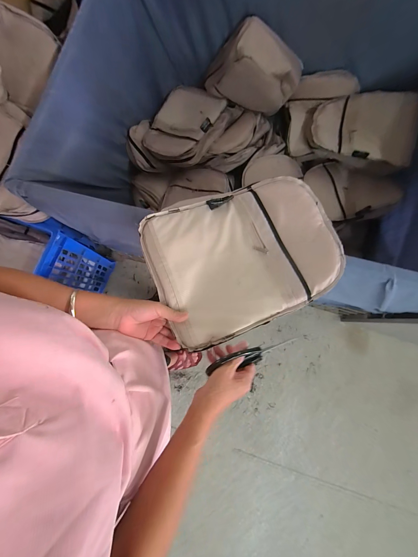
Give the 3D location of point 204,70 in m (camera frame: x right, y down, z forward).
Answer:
(-0.021, -0.873, 1.003)

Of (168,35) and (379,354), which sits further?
(379,354)

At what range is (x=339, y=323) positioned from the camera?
3.898ft

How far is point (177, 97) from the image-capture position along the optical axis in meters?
1.03

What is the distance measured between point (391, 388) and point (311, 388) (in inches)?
14.85

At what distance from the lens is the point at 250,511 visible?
1.08 metres

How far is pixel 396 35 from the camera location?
2.483ft

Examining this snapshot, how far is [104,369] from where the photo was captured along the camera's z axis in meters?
0.29

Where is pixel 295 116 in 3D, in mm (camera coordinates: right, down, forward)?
(366, -689, 1015)

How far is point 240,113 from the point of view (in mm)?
1080

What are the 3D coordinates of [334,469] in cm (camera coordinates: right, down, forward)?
(57.0, 86.8, 108.5)

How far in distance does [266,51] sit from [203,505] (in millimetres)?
1816

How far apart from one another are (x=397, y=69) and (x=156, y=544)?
54.28 inches

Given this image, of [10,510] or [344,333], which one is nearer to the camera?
[10,510]

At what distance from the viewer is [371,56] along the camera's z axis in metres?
0.83

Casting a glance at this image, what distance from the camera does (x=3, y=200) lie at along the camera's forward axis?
2.459 ft

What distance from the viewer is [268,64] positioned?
0.82m

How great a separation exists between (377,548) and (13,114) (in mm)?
2080

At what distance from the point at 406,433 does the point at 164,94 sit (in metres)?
1.91

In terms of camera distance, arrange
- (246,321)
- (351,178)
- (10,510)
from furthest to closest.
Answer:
(351,178) > (246,321) > (10,510)

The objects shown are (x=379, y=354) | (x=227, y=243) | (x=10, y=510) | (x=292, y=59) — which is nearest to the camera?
(x=10, y=510)

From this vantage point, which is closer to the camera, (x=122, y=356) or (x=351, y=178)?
(x=122, y=356)

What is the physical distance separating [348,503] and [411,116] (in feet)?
5.24
